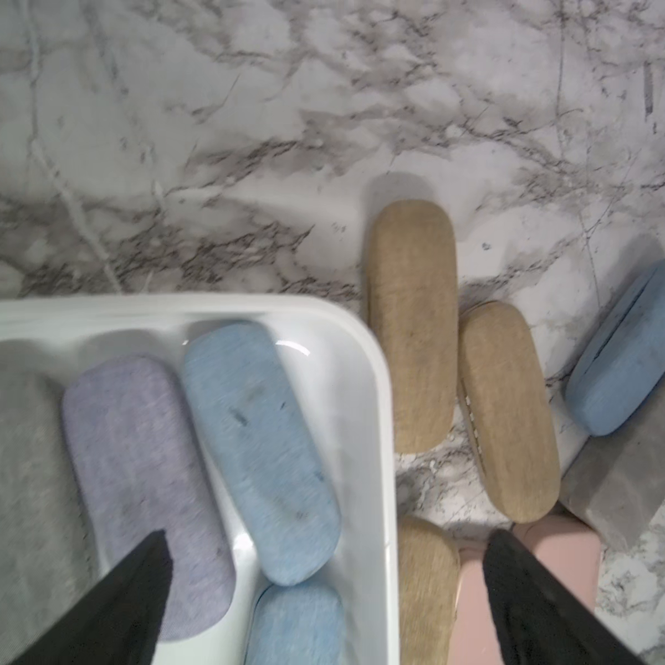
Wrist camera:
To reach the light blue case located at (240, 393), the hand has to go left.
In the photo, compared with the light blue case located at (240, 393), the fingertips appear lower.
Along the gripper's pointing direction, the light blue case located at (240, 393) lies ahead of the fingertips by 11.2 cm.
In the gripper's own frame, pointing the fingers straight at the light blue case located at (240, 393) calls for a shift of 4.4 cm to the left and 3.4 cm down.
